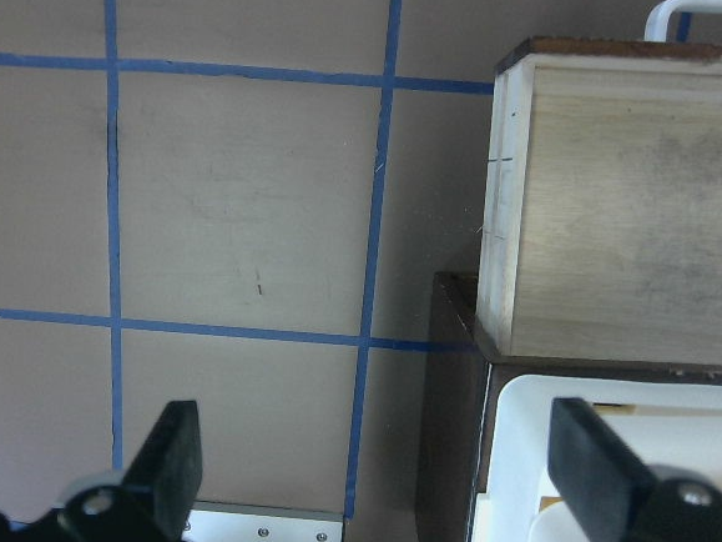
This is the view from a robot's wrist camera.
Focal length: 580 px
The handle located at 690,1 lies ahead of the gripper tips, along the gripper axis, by 22.1 centimeters.
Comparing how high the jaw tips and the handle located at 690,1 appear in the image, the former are lower.
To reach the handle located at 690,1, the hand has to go right.
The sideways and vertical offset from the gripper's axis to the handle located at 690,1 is 19.3 centimeters to the right and 15.1 centimeters up.
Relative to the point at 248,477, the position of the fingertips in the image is higher.
